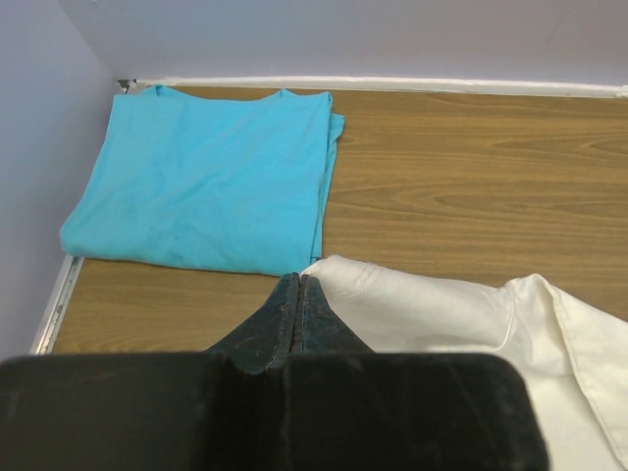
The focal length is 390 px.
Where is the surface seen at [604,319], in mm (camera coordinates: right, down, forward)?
(223, 61, 294)

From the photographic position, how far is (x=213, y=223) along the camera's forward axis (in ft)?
1.222

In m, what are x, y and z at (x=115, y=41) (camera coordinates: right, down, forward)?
(-0.237, -0.235, 0.447)

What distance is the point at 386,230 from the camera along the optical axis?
0.374m

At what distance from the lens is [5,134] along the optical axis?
1.154 ft

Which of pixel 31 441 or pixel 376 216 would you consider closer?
pixel 31 441

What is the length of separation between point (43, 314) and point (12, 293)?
0.037 m

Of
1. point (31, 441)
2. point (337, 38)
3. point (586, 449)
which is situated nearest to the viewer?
point (31, 441)

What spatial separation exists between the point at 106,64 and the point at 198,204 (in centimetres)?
25.6

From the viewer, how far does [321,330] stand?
0.090 m

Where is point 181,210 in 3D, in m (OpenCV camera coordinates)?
(-0.134, -0.030, 0.380)

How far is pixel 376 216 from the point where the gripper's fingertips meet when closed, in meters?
0.244

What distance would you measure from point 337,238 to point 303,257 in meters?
0.043

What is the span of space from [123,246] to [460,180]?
34.0 centimetres

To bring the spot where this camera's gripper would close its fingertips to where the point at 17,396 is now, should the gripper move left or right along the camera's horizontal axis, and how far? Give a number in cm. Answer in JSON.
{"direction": "left", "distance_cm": 1.9}

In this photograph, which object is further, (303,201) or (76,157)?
(76,157)

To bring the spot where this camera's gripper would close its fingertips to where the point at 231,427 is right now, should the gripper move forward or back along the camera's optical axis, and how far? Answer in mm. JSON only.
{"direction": "back", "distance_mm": 107}

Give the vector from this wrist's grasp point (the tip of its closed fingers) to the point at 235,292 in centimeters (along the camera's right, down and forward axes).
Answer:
(-7.1, 3.2, 21.1)

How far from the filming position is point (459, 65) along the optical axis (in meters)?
0.428

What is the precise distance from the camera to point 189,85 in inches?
19.01

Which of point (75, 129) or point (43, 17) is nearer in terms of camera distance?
point (43, 17)

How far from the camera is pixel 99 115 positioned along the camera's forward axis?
1.548ft

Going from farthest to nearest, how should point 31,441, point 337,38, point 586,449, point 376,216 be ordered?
point 337,38
point 376,216
point 586,449
point 31,441

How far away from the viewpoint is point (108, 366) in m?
0.034

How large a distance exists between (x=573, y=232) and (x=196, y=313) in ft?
1.186

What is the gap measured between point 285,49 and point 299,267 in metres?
0.258

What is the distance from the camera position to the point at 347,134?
0.422 m
